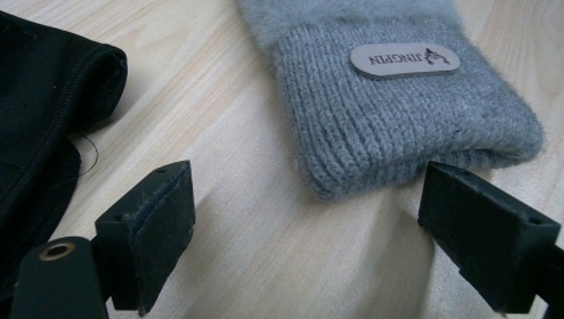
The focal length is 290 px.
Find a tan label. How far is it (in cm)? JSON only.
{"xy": [405, 60], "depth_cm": 9.7}
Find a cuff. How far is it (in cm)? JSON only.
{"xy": [401, 112], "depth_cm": 8.8}
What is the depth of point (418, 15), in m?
0.115
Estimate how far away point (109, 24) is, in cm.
15.3
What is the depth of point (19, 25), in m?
0.129
